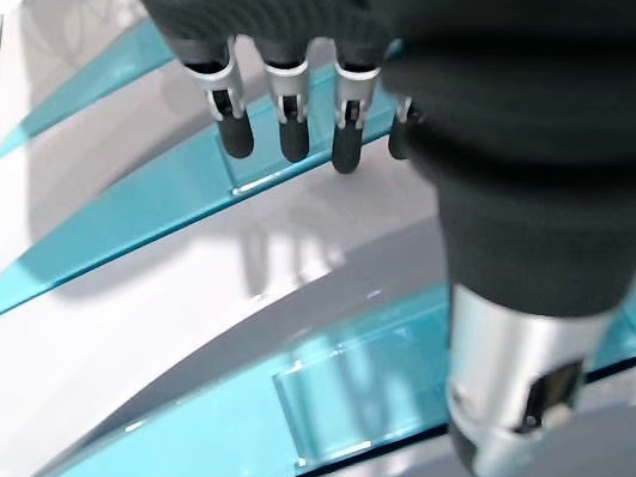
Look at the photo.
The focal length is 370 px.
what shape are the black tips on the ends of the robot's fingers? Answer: they're short cylinders with rounded ends.
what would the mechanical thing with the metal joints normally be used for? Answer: it's normally used for gripping and picking things up.
Which is closer to where the photo was taken from, the surface at (x=407, y=363) or the surface at (x=82, y=375)? Answer: surface at (x=407, y=363)
How far does the surface at (x=193, y=189) lie from the point of view of this shot? I need it in inches. Answer: 8.9
What distance is the spot at pixel (x=361, y=387) from the camera at? I need it in inches. Answer: 5.3
I'm trying to tell which is farther from the camera, the surface at (x=207, y=463) or the surface at (x=62, y=179). Answer: surface at (x=62, y=179)
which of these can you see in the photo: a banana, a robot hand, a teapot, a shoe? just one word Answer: hand
